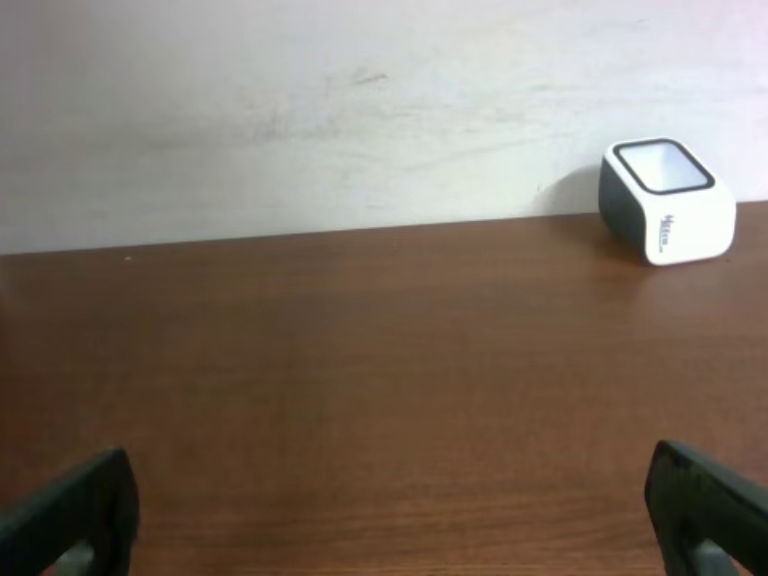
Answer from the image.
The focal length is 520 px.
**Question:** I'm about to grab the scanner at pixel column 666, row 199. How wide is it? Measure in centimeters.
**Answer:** 12.6 cm.

